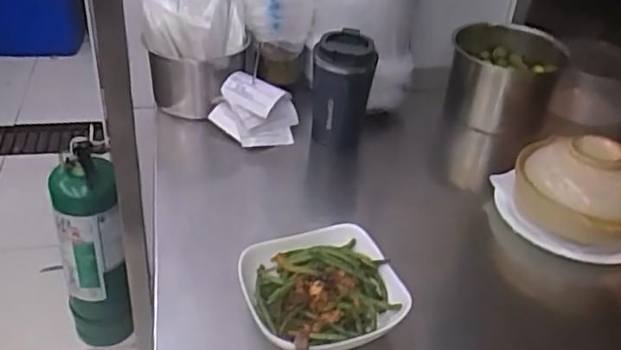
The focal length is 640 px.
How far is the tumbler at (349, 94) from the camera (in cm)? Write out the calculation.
Edges: (346, 27), (343, 146)
Actual span ≈ 16.4 cm
Span in the image = √((346 − 343)² + (146 − 27)²) = 119 px
Distance from the camera = focal length × actual span / span in the image = 640 × 16.4 / 119 = 88.2 cm
